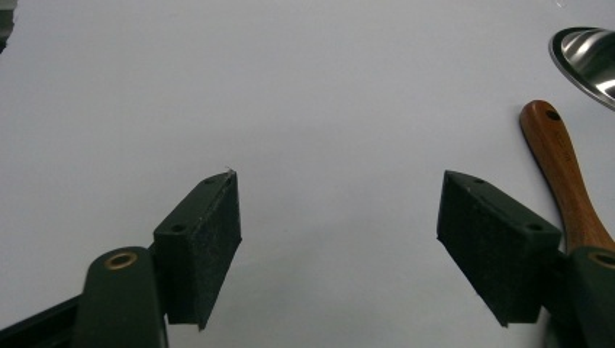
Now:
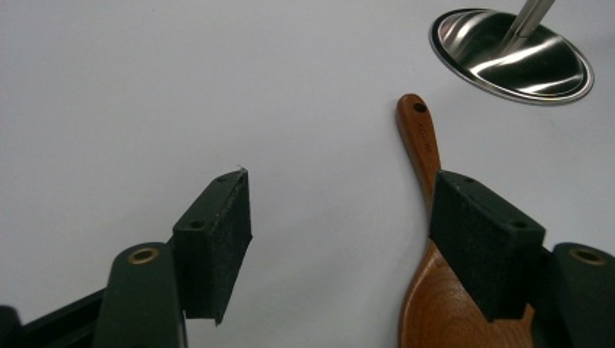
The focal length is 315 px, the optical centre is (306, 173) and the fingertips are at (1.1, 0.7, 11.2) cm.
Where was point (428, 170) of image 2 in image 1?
[569, 179]
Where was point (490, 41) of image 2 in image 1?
out of view
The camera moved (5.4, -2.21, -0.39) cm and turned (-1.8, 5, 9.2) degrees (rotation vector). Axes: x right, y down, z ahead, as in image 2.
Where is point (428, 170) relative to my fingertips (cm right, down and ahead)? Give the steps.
In image 1: (569, 179)
Lens distortion: small
Corrected for the turn = (569, 179) rotated by (1.8, -5, -9.2) degrees = (523, 132)
Shift in x = 523 - 428 = 95 px
Pixels from centre = 523 - 306 = 217 px
Depth = (focal length * move right - pixels from centre * move ahead) / shift = (315 * 5.4 - 217 * (-0.39)) / 95 = (1701 - (-84.63)) / 95 = 1785.63 / 95 = 18.8 cm
Right of the camera = (x - centre x) * depth / focal length = (428 - 306) * 18.8 / 315 = 7.3 cm
Down from the camera = (y - centre y) * depth / focal length = (170 - 173) * 18.8 / 315 = -0.2 cm
From the fingertips = (right, down, depth) - fingertips = (7.3, -0.2, 18.8) - (1.1, 0.7, 11.2) = (6.2, -0.9, 7.6) cm
Is that point where the fingertips would close? no
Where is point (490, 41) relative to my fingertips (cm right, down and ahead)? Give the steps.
In image 1: out of view, so can't triangulate
Depth: about 27.7 cm
Right of the camera: about 16.5 cm
Down from the camera: about -11.8 cm
From the fingertips = (right, down, depth) - fingertips = (16.5, -11.8, 27.7) - (1.1, 0.7, 11.2) = (15.4, -12.5, 16.5) cm
Is that point where the fingertips would close? no
